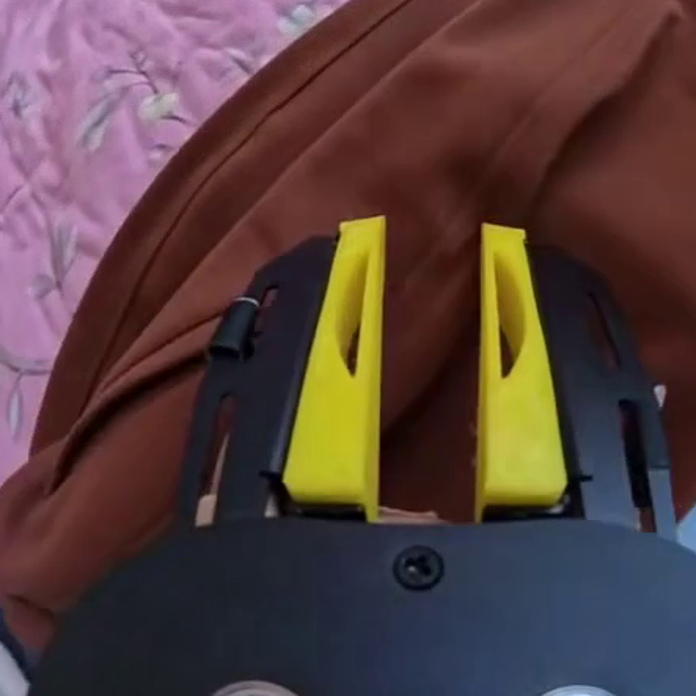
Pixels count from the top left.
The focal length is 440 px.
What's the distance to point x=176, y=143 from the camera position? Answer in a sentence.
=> Seen from the camera, point x=176, y=143 lies at a depth of 10in.
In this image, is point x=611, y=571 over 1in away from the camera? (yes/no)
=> yes
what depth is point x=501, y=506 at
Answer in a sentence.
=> The image puts point x=501, y=506 at a depth of 3in.
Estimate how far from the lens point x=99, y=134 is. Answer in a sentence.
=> In this image, the depth of point x=99, y=134 is roughly 11in.
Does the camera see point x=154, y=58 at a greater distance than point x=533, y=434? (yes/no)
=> yes
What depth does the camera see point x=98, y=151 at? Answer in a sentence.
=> The range from the camera to point x=98, y=151 is 10in.
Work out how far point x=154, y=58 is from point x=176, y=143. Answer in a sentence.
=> The vector from point x=154, y=58 to point x=176, y=143 has a length of 3in.
